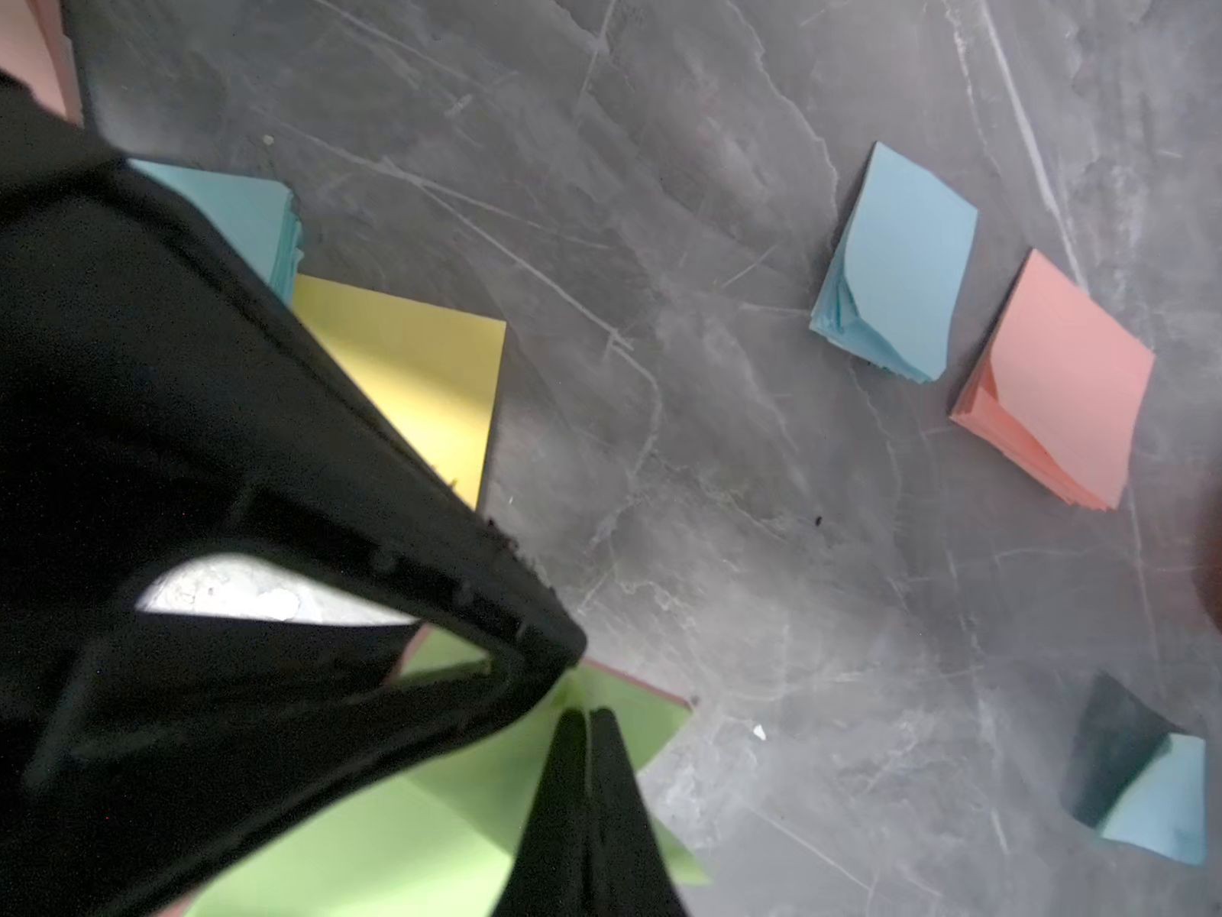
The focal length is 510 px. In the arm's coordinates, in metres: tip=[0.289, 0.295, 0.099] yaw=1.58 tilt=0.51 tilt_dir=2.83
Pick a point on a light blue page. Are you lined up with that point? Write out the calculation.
Light blue page: pixel (1157, 816)
Going straight down, the gripper lands at: (533, 608)
Gap right in the image ~ 0.273 m
Gap up in the image ~ -0.099 m
Image right, in the arm's axes = (cos(yaw), sin(yaw)) = (cos(1.58), sin(1.58)) = (-0.009, 1.000)
Image up, in the arm's axes = (-sin(yaw), cos(yaw)) = (-1.000, -0.009)
Move = gap right * image right + gap up * image up = 0.273 * (-0.009, 1.000) + (-0.099) * (-1.000, -0.009) = (0.097, 0.274) m
Target = tip + move = (0.289, 0.295) + (0.097, 0.274) = (0.386, 0.569) m
Length of the move = sqrt(0.097**2 + 0.274**2) = 0.291 m
Lined up (within 0.02 m)? 0.291 >= 0.02, so no
